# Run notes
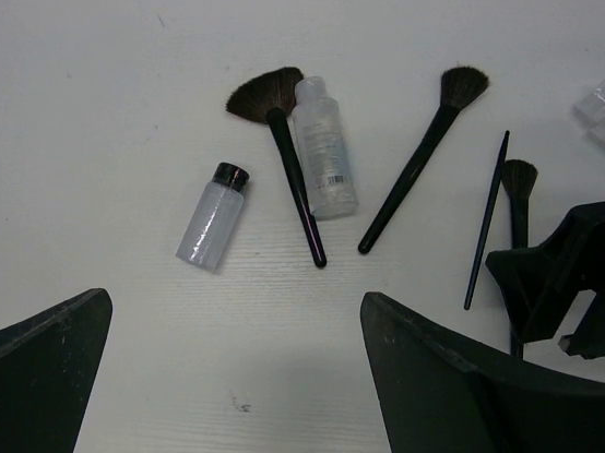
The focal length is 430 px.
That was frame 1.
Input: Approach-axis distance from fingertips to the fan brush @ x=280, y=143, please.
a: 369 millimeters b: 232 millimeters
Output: b
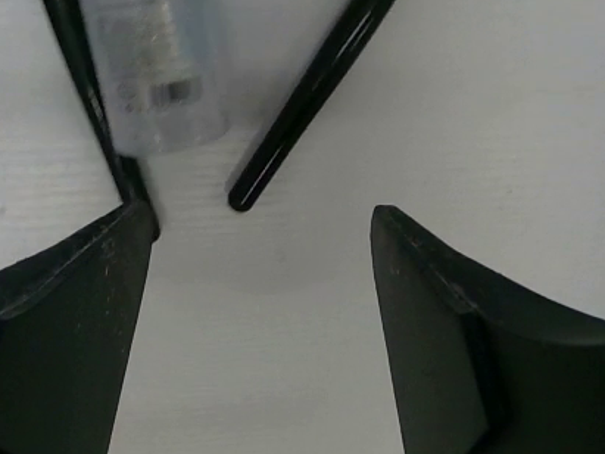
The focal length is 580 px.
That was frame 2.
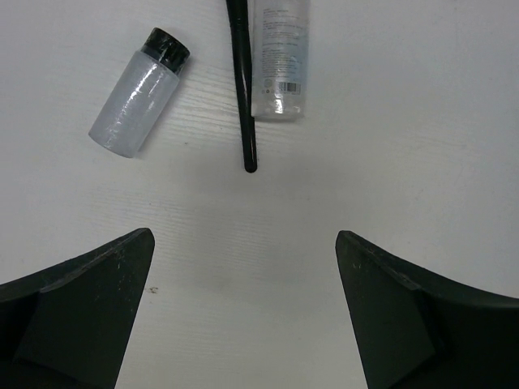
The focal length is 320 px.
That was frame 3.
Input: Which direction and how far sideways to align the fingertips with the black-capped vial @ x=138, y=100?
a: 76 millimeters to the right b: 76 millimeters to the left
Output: b
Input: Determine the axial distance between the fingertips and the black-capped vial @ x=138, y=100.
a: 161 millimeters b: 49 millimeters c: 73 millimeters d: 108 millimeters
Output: d
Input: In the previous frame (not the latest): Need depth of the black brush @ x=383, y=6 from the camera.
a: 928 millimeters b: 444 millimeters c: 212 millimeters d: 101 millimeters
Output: c
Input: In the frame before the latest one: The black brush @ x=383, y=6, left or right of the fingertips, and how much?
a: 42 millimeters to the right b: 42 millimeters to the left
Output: a
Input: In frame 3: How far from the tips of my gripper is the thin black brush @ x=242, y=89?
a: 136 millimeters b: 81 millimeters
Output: a
